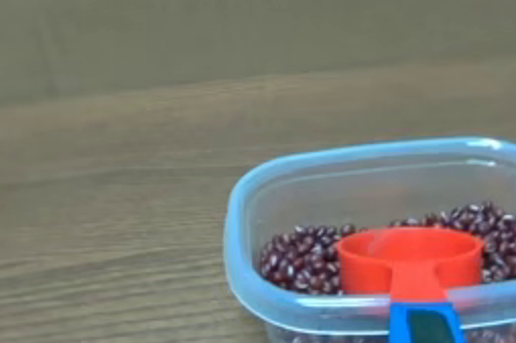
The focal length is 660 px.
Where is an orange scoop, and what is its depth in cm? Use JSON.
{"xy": [399, 272], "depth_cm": 26.1}
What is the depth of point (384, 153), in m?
0.34
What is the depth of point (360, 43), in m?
0.61
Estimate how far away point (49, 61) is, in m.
0.63
